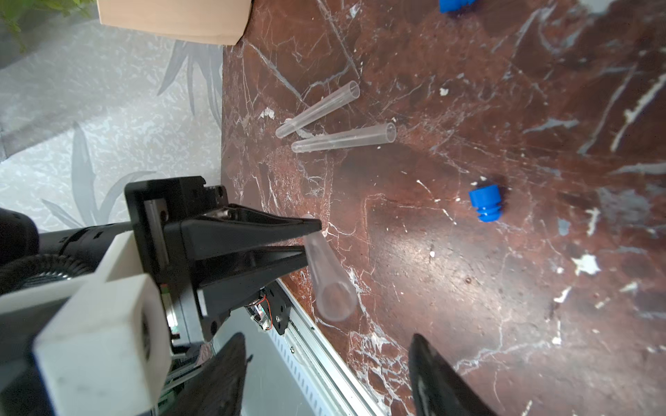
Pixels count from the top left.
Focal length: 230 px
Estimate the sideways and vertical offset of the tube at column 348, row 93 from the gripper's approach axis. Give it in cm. It's 2.0 centimeters to the right and 8.1 centimeters up.
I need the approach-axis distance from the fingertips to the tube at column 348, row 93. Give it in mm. Still 188 millimeters.
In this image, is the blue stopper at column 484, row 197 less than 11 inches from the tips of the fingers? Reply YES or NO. YES
